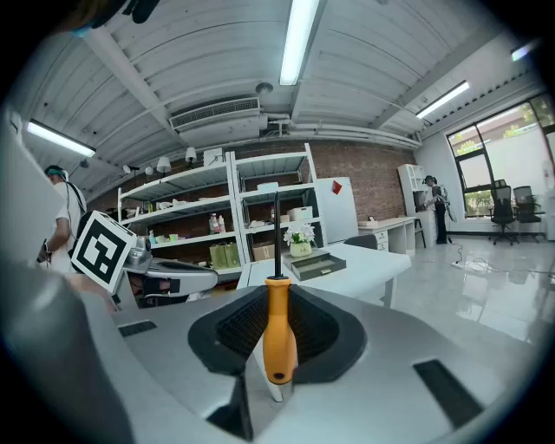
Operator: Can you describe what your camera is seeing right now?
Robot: My gripper is holding up a screwdriver with an orange handle in a bright room with white shelves, a white table with flowers and a tray on it, and people in the background.
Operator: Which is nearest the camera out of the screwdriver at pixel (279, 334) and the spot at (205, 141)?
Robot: The screwdriver at pixel (279, 334).
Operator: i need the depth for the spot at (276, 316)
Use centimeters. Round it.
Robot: The spot at (276, 316) sits about 10 centimetres away.
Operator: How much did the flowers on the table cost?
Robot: I can't tell from the photo.
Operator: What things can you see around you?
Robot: A screwdriver, white table, flowers, tray, shelves, black chairs, a black-and-white marker, people, windows and ceiling lights.
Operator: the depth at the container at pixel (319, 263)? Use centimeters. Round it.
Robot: Close to 69 centimetres.
